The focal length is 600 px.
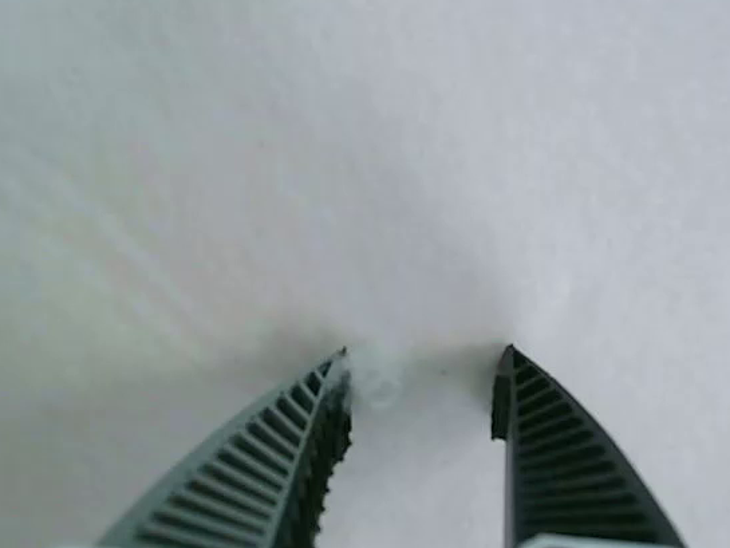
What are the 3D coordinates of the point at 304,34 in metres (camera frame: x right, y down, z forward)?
(-0.015, -0.058, 0.147)

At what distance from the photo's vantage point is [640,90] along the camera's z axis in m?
0.147

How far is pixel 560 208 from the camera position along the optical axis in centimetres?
15.1

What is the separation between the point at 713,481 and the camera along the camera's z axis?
157 millimetres

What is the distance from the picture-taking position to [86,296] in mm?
156

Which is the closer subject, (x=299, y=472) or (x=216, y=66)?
(x=299, y=472)

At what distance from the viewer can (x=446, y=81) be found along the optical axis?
0.148 m

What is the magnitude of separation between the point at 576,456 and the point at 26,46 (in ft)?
0.500

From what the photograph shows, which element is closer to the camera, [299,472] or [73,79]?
[299,472]

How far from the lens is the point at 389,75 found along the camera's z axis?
0.148m

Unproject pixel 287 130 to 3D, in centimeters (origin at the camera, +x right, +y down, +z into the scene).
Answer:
(-1.9, -3.5, 15.0)

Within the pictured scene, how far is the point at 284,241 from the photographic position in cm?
15.3

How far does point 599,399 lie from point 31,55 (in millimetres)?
166

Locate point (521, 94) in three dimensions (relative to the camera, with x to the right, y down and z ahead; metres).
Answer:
(0.039, -0.044, 0.148)

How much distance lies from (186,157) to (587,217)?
101mm

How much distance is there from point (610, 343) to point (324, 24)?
10.7 centimetres

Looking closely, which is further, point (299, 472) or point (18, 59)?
point (18, 59)

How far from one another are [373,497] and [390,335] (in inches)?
1.75

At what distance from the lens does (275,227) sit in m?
0.153

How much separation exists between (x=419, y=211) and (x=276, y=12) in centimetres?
5.9

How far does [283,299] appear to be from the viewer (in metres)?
0.155
